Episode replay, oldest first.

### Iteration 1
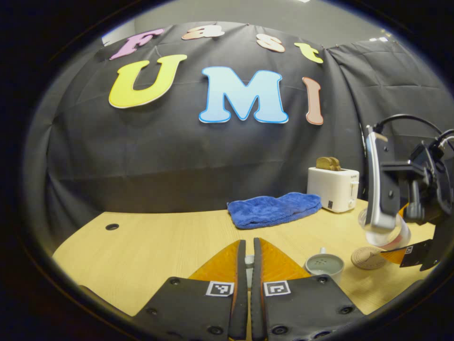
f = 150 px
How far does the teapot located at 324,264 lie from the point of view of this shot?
In camera coordinates, the teapot located at 324,264 has a depth of 6.6 inches.

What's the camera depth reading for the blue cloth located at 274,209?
The z-distance from the camera to the blue cloth located at 274,209 is 21.0 inches.

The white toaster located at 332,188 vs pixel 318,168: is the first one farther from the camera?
No

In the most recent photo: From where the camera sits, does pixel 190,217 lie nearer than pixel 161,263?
No


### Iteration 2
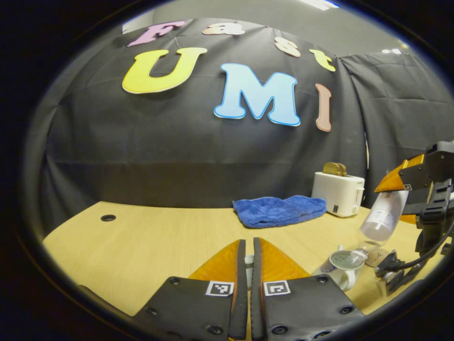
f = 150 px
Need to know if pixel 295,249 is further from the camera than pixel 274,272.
Yes

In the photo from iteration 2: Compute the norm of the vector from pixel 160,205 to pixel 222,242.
A string stretched from pixel 160,205 to pixel 222,242 would measure 13.6 inches.

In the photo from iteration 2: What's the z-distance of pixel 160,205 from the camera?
The distance from the camera to pixel 160,205 is 22.4 inches.

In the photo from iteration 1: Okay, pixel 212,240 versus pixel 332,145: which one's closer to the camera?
Of pixel 212,240 and pixel 332,145, the shallower in depth is pixel 212,240.

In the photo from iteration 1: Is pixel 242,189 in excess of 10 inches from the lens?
Yes

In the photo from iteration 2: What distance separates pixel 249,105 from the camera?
Pixel 249,105 lies at roughly 23.1 inches from the camera.

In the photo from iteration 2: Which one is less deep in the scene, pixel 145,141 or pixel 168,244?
In the depth comparison of pixel 145,141 and pixel 168,244, the closer one is pixel 168,244.

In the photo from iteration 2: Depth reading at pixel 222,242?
From the lens, pixel 222,242 is about 13.9 inches away.

